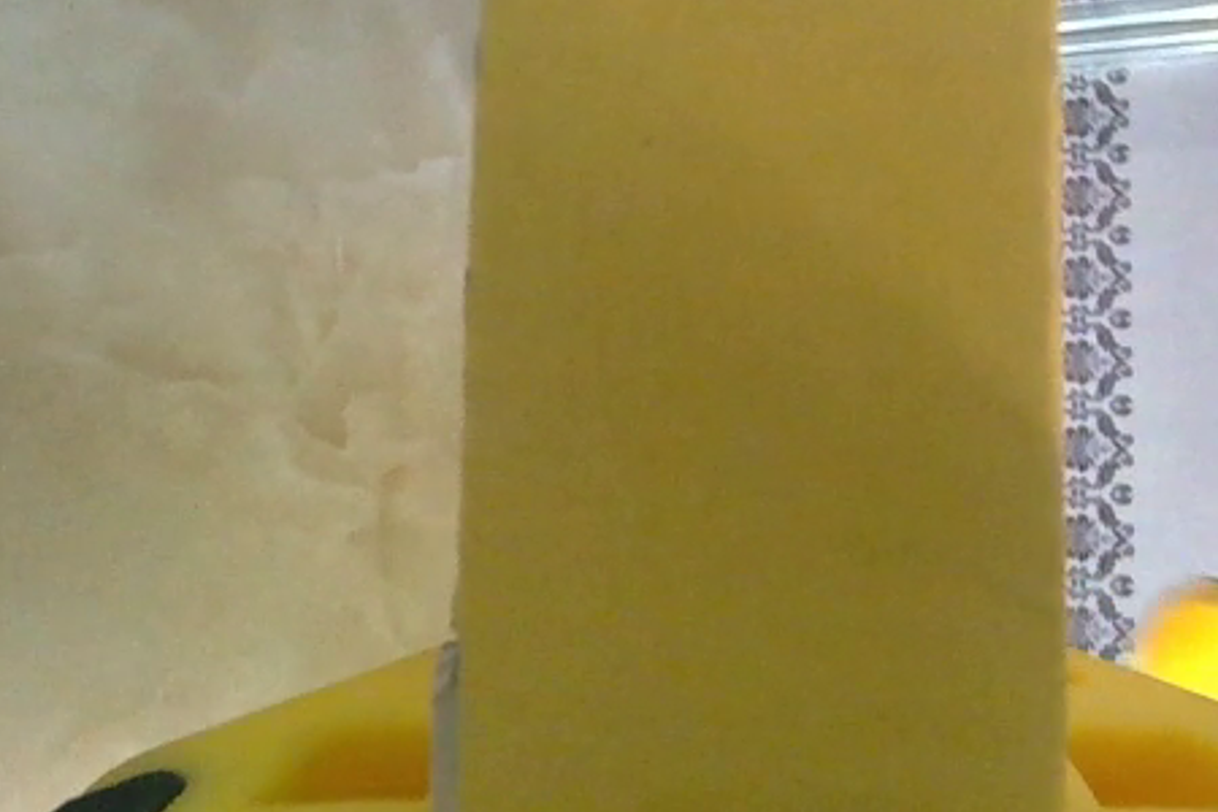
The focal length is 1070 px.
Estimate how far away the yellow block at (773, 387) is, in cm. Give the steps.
True size ≈ 3.0 cm
Opposite edges: (468, 381), (1055, 393)
Size in pixels = √((1055 − 468)² + (393 − 381)²) = 587 px
Distance from the camera = focal length × true size ÷ size in pixels = 1070 × 3.0 ÷ 587 = 5.5 cm
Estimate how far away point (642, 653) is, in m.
0.054
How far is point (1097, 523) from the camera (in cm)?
70.7
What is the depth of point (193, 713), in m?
0.164
